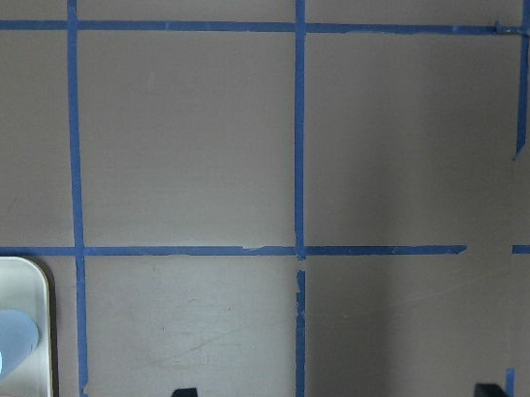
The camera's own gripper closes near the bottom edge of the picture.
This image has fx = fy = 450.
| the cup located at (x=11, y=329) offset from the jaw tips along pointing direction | 27.4 cm |
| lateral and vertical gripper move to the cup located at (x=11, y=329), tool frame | left 29.9 cm / down 6.9 cm |
